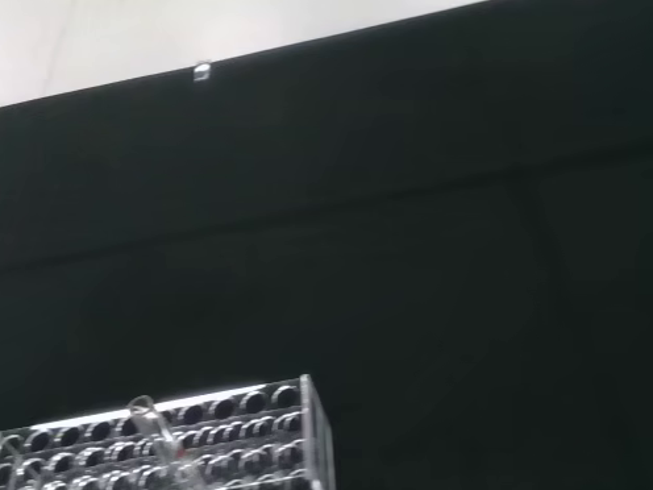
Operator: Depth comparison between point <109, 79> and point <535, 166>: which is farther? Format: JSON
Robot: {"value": "point <109, 79>"}
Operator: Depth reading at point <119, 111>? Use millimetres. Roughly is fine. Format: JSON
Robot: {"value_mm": 1045}
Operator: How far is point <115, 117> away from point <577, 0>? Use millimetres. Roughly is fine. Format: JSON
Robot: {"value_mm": 599}
